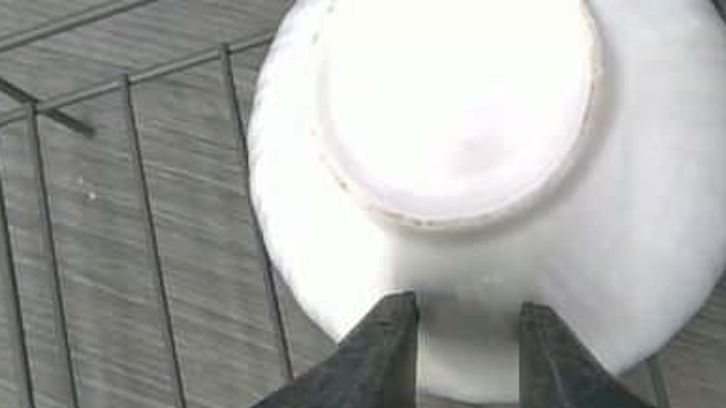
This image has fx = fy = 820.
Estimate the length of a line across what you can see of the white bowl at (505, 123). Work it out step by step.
Actual size ≈ 10.3 cm
Edges: (285, 19), (722, 269)
Size in pixels = √((722 - 285)² + (269 - 19)²) = 503 px
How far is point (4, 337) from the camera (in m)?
0.25
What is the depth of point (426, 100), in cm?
14.4
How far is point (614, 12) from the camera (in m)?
0.15
